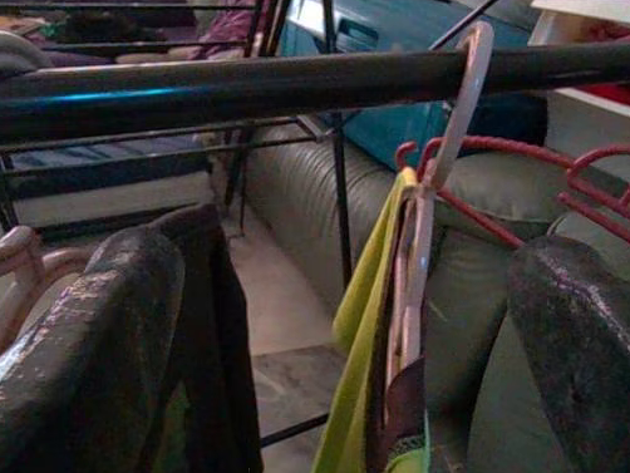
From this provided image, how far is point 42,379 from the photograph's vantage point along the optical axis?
0.189 ft

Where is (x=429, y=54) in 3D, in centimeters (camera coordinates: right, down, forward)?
(3.6, -5.6, 15.8)

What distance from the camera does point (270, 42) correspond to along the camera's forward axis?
1.036m

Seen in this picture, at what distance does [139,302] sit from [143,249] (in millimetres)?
17

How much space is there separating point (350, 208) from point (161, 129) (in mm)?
777

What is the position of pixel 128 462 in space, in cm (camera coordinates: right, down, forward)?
(-2.7, 3.3, 7.3)

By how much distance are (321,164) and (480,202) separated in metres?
0.330

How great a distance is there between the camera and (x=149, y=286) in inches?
3.26

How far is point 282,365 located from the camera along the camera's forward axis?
42.61 inches

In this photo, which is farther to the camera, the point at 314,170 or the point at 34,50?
the point at 314,170

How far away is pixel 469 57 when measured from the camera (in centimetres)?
15.8

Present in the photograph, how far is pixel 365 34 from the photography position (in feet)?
2.982

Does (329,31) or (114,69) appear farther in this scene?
(329,31)

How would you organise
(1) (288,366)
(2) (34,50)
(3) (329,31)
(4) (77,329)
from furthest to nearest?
(1) (288,366) → (3) (329,31) → (2) (34,50) → (4) (77,329)

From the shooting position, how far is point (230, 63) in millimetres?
136

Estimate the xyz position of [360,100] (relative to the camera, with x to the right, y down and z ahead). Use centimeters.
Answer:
(1.4, -4.0, 15.2)

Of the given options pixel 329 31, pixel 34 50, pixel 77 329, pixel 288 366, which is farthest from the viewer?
pixel 288 366

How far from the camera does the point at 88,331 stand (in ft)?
0.212

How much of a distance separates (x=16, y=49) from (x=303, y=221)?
3.006 feet

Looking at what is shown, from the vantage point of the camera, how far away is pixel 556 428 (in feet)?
0.272

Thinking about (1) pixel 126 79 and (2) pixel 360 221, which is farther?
(2) pixel 360 221

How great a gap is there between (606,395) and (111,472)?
6.8cm
